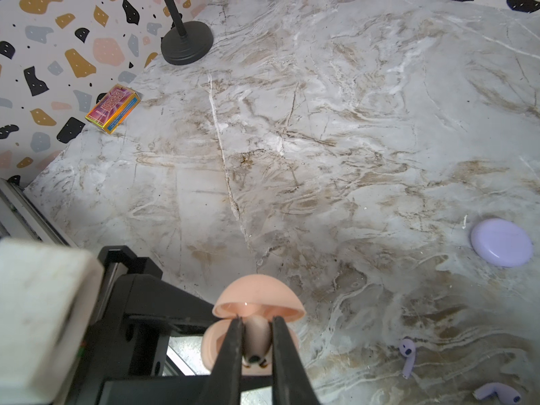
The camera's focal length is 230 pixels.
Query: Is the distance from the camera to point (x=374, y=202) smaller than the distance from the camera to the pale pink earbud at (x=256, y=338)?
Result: No.
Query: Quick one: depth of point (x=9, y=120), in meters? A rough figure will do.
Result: It's roughly 0.38 meters from the lens.
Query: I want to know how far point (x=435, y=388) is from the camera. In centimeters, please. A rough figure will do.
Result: The depth is 23 centimeters.
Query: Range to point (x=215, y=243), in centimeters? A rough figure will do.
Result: That's 31 centimeters.
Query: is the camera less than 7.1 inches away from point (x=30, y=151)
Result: No.
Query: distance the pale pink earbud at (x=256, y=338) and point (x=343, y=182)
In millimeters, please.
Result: Estimated: 263 millimeters.
